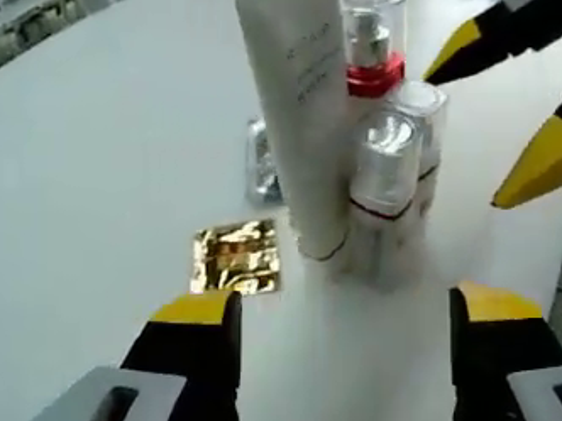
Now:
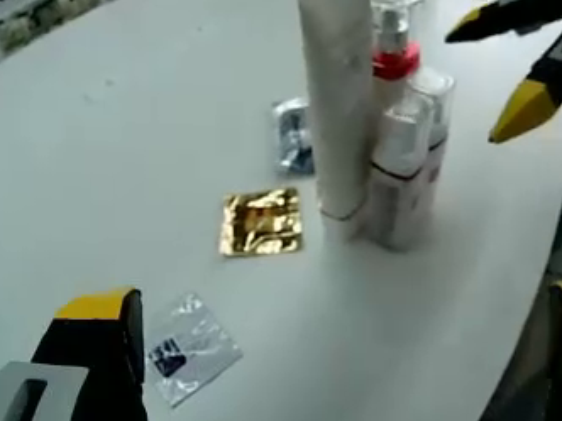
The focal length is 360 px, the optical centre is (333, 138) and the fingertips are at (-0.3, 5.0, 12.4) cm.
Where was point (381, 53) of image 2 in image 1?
[358, 67]
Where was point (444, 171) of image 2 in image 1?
[436, 201]
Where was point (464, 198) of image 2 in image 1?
[457, 226]
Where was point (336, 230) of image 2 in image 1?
[315, 270]
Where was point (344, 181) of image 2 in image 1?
[319, 217]
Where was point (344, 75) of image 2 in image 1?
[309, 92]
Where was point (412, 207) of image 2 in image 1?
[398, 246]
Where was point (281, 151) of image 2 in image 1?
[256, 176]
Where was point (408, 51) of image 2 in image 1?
[390, 63]
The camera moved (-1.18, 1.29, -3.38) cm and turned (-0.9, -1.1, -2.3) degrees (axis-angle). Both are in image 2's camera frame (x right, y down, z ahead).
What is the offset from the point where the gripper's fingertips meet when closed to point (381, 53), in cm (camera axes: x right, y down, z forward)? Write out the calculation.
In image 1: (358, 67)
Lens distortion: too large to triangulate
Depth ≈ 21.0 cm
Right of the camera ≈ 2.9 cm
Down from the camera ≈ -5.1 cm
Offset = (right, down, depth) - fingertips = (2.9, -5.1, 21.0) - (-0.3, 5.0, 12.4) = (3.2, -10.1, 8.6) cm
Between the fingers? no
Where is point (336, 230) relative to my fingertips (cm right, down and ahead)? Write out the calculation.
In image 1: (315, 270)
Lens distortion: too large to triangulate
Depth ≈ 25.2 cm
Right of the camera ≈ 0.2 cm
Down from the camera ≈ 6.6 cm
Offset = (right, down, depth) - fingertips = (0.2, 6.6, 25.2) - (-0.3, 5.0, 12.4) = (0.5, 1.6, 12.8) cm
Between the fingers? no
